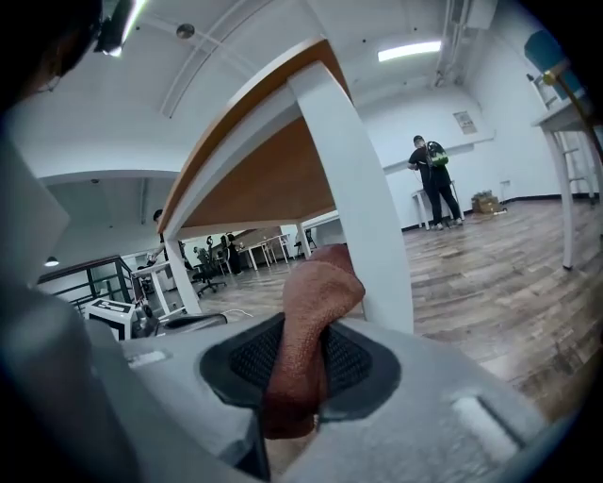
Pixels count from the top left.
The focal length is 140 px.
[request] Which is farther from the spot the photo was taken from, the point at column 220, row 220 or the point at column 400, row 184?
[reply] point at column 400, row 184
[request] Quick check: how far is the point at column 206, row 322 from the point at column 267, row 190, in mm? Number only.
[reply] 445
[request] For this image, determine the depth of the point at column 396, row 316. In mm, please. Number only.
[reply] 116
